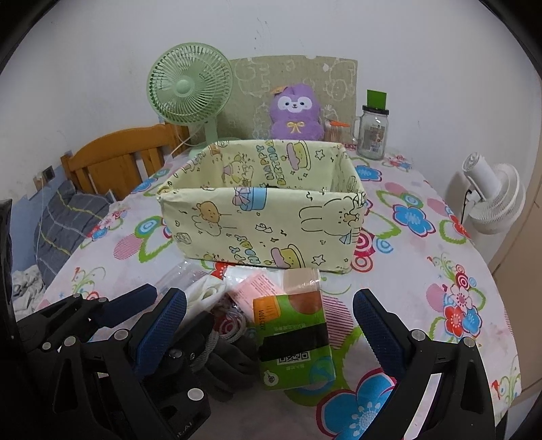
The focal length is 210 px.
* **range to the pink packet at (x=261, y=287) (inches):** 7.2
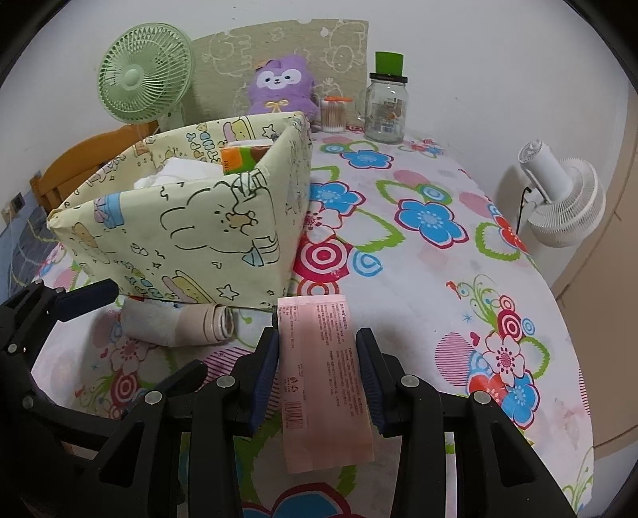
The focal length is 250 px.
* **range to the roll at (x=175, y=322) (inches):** 5.4
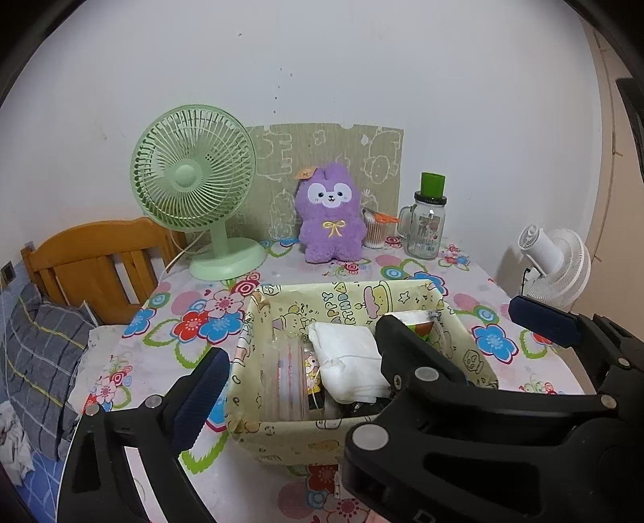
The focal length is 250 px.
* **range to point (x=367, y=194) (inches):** 22.8
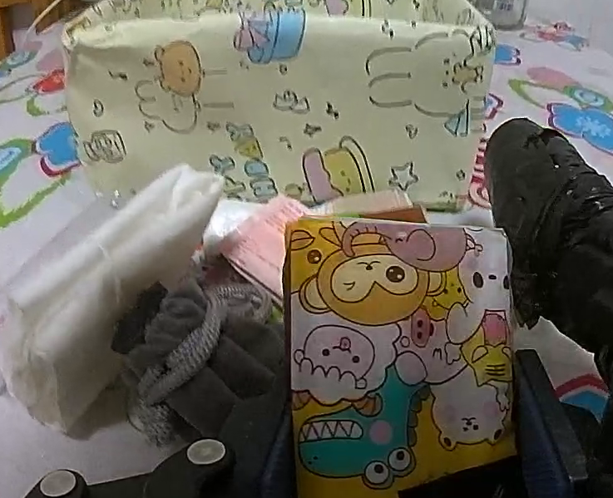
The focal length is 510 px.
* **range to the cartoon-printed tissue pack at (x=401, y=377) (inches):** 3.8
